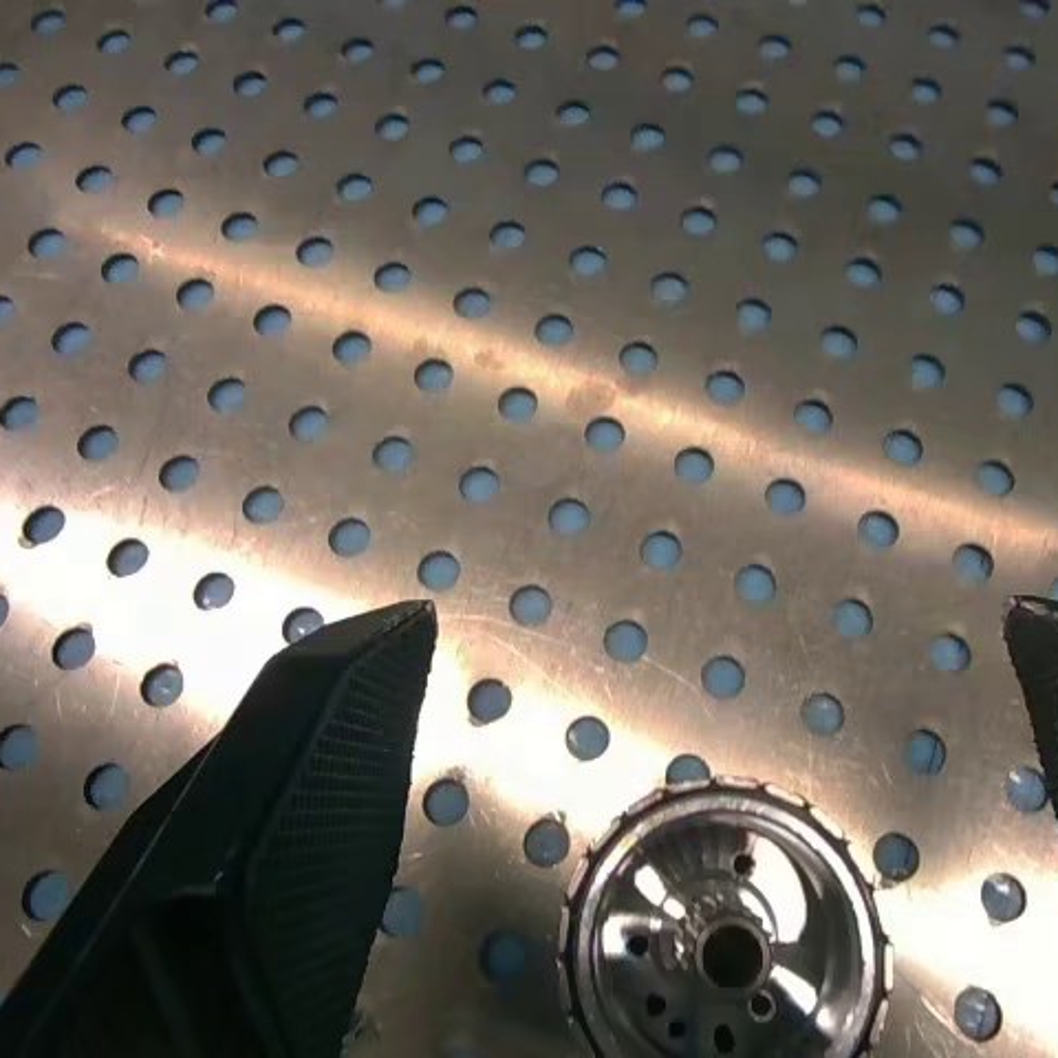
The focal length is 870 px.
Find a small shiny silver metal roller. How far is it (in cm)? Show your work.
Location: (724, 942)
Edges: (563, 915), (878, 919)
Apparent size = √((878 − 563)² + (919 − 915)²) = 315 px
Real size ≈ 3.8 cm
Distance = focal length × real size ÷ apparent size = 870 × 3.8 ÷ 315 = 10.5 cm
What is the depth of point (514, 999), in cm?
12.2
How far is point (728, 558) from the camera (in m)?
0.146
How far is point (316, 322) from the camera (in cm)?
15.8
